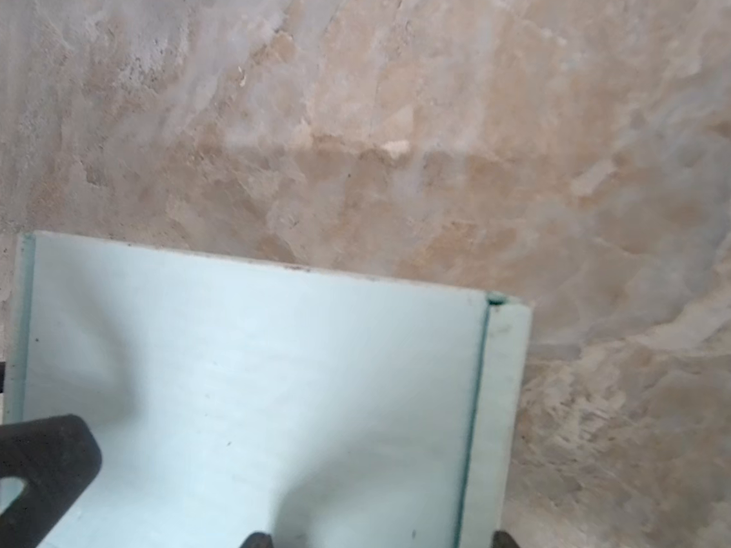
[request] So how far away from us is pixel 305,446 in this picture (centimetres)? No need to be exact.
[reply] about 9 cm
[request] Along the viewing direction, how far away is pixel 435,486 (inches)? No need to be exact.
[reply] about 3 in
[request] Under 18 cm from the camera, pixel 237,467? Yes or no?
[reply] yes
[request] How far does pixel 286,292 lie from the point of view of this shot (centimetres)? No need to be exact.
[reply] about 10 cm
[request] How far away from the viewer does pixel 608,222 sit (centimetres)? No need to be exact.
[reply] about 11 cm
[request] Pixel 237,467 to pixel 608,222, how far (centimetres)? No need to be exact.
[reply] about 10 cm
